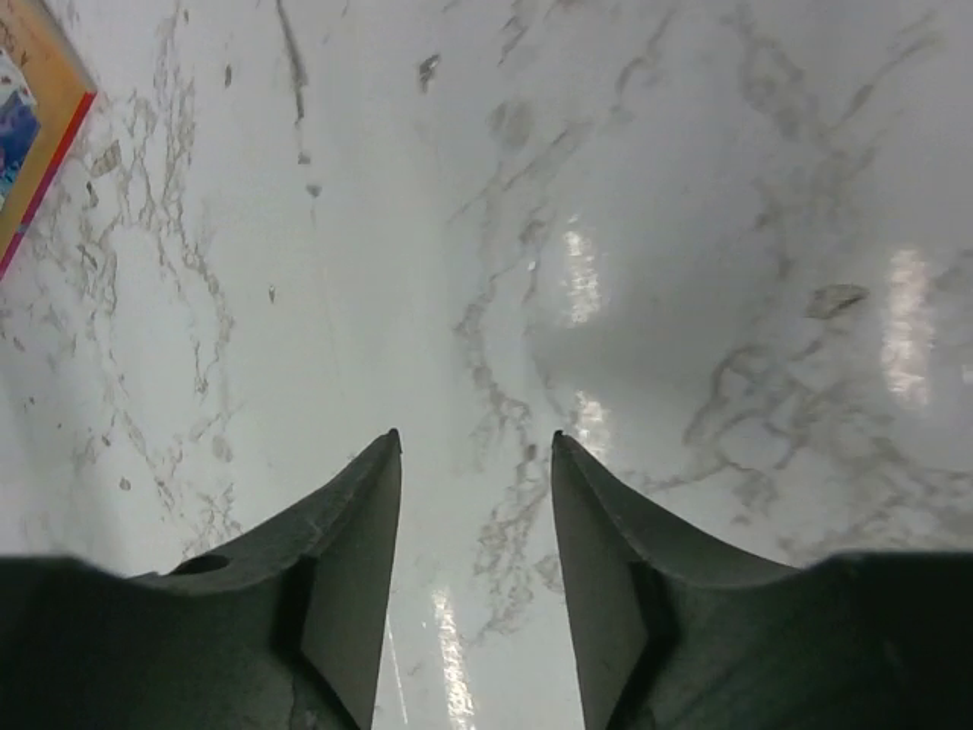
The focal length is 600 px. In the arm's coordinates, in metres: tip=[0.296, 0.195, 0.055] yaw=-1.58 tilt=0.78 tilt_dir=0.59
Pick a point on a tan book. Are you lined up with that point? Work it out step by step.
Tan book: pixel (52, 69)
Where the gripper would land if it went straight down: (542, 403)
Gap right in the image ≈ -0.219 m
Gap up in the image ≈ 0.118 m
Image right, in the arm's axes = (cos(yaw), sin(yaw)) = (cos(-1.58), sin(-1.58)) = (-0.009, -1.000)
Image up, in the arm's axes = (-sin(yaw), cos(yaw)) = (1.000, -0.009)
Move = gap right × image right + gap up × image up = -0.219 × (-0.009, -1.000) + 0.118 × (1.000, -0.009) = (0.120, 0.218) m
Goal = tip + move = (0.296, 0.195) + (0.120, 0.218) = (0.416, 0.413) m
Distance to move = √(0.120² + 0.218²) = 0.249 m
Lined up (within 0.02 m)? 0.249 ≥ 0.02, so no
